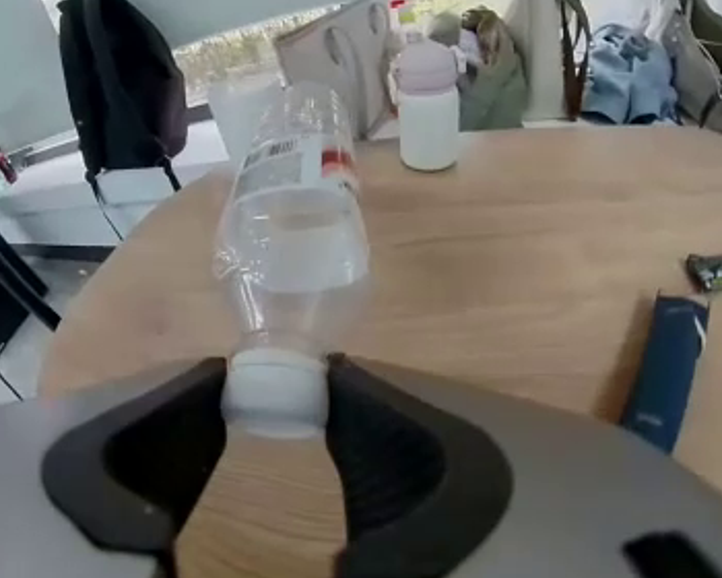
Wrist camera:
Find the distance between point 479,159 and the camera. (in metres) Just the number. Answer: 0.357
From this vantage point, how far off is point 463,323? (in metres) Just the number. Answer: 0.235
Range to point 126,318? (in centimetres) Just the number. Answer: 25.4
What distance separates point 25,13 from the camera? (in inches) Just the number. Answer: 13.1
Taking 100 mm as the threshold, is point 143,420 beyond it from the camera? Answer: No.
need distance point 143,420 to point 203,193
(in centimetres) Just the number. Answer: 40.1
